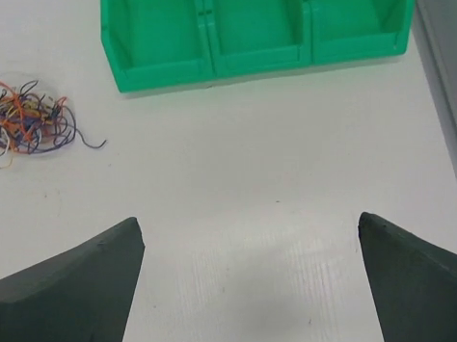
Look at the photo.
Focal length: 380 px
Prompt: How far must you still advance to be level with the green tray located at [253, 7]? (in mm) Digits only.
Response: 420

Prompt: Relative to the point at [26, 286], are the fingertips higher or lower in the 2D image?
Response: higher

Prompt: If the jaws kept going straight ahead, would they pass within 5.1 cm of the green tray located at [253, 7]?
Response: no

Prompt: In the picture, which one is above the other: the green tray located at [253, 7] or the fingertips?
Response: the green tray located at [253, 7]

